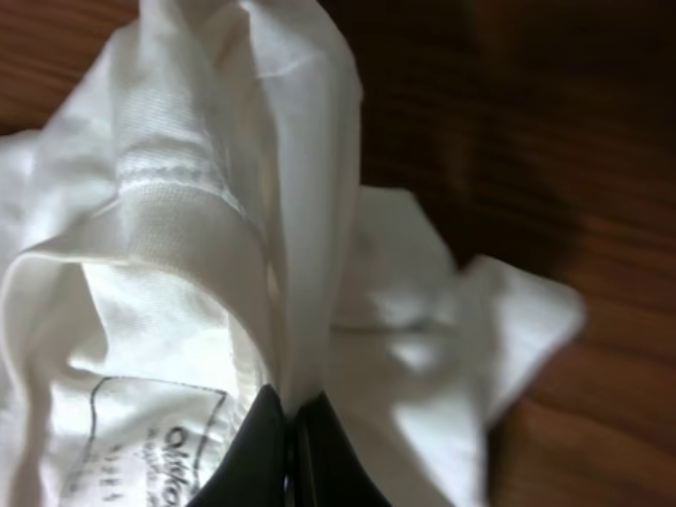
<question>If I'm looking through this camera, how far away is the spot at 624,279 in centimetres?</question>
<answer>About 16.0 cm</answer>
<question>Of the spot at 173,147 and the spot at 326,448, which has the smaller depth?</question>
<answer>The spot at 326,448</answer>
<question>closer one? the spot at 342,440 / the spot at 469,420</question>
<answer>The spot at 342,440</answer>
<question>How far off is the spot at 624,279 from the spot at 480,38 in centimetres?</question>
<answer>About 9.2 cm</answer>
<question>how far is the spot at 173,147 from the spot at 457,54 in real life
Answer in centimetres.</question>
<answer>About 9.8 cm</answer>
